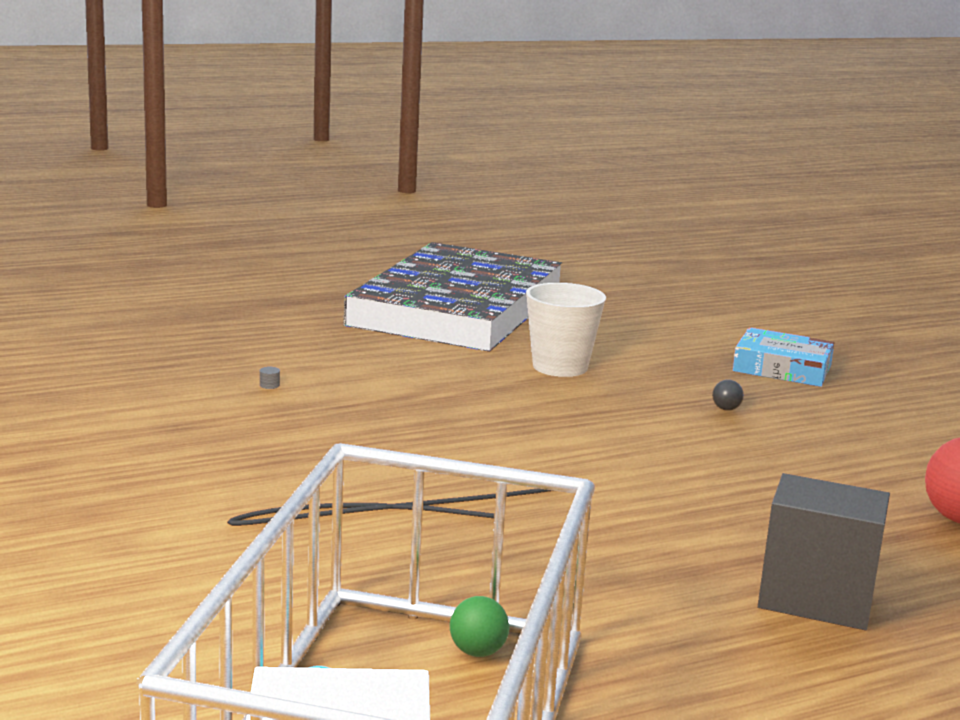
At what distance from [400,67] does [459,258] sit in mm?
1681

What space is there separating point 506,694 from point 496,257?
107.3 cm

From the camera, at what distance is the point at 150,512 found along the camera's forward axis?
112.2 centimetres

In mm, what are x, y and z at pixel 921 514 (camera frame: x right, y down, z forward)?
(369, 129, 1197)

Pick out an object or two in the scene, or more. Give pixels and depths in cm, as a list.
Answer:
- box [823,550]: 100.2 cm

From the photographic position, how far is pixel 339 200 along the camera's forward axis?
82.33 inches

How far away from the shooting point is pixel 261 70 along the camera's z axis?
3146 mm

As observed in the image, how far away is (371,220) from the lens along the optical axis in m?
1.995

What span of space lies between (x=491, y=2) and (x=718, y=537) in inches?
112.07

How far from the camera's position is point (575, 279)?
70.13 inches

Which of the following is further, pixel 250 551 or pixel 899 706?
pixel 899 706

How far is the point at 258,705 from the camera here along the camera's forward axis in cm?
67.7

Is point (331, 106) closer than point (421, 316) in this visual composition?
No

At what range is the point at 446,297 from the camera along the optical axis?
5.144 feet

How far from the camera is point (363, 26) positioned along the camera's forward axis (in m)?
3.634

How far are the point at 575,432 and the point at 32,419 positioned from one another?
0.489 metres

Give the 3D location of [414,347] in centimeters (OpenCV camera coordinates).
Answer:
(-6.9, -1.3, 151.4)
